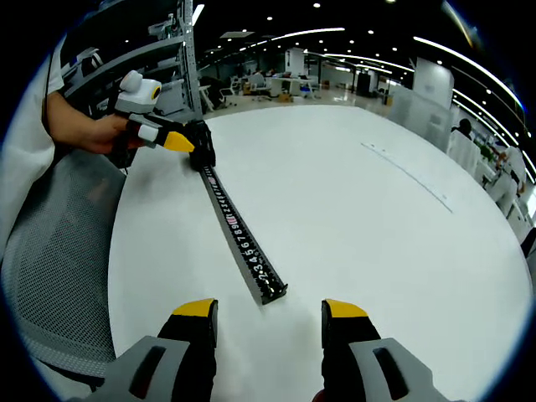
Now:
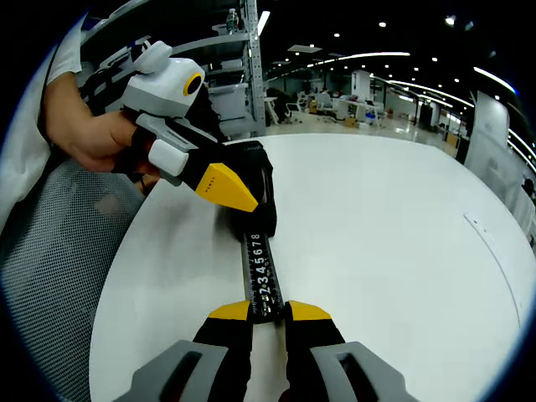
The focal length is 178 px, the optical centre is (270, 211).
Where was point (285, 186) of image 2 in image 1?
[222, 145]
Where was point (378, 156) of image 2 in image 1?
[292, 118]
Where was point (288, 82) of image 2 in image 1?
[221, 68]
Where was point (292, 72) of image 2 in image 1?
[225, 58]
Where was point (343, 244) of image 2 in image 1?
[259, 162]
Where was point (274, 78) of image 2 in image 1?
[206, 66]
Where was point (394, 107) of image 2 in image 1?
[331, 78]
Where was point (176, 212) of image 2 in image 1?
[155, 174]
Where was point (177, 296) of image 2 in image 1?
[170, 205]
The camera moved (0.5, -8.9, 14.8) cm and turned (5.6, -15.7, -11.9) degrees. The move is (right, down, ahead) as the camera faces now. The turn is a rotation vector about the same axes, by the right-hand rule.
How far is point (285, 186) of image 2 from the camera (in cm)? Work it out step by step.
Same point in image 1: (222, 145)
Lens distortion: too large to triangulate
Depth by eye ~ 27.9 cm
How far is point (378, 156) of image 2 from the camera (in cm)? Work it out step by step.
Same point in image 1: (292, 118)
Lens distortion: too large to triangulate
Depth by eye ~ 37.3 cm
